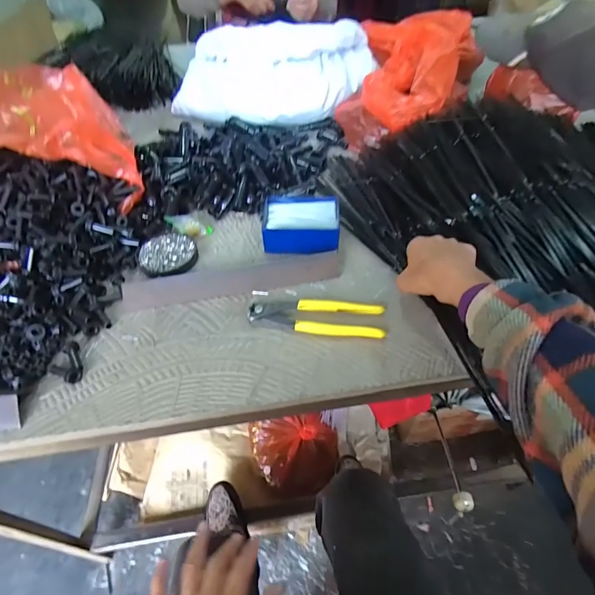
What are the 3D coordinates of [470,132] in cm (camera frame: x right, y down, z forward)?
(26.1, -25.0, 57.5)

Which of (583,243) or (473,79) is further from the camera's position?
(473,79)

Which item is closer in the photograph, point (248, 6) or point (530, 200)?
point (530, 200)

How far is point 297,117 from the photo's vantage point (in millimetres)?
787

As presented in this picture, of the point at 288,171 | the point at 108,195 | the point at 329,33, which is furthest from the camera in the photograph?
the point at 329,33

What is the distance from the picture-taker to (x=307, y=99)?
77.2 cm

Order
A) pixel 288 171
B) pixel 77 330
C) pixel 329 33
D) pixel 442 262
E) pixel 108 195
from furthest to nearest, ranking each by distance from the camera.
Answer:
1. pixel 329 33
2. pixel 288 171
3. pixel 108 195
4. pixel 77 330
5. pixel 442 262

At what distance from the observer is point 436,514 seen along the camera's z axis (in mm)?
1024

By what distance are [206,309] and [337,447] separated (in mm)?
744

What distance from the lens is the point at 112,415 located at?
0.392 m

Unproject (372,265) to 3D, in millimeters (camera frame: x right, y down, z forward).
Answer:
(103, -45, 525)

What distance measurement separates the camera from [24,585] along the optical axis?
97.6 cm

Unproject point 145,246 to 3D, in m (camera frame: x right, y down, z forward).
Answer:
(-0.222, -0.075, 0.556)

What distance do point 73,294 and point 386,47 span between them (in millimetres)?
956

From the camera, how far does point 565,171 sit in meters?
0.497

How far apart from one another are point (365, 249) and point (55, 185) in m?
0.464

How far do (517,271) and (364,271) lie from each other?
0.594ft

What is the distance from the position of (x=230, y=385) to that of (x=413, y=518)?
891mm

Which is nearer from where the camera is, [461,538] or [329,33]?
[329,33]

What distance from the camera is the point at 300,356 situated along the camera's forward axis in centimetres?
43.6

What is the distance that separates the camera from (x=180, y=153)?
0.697 metres

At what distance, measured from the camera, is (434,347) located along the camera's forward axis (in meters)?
0.438

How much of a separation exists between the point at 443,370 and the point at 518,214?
22.2cm
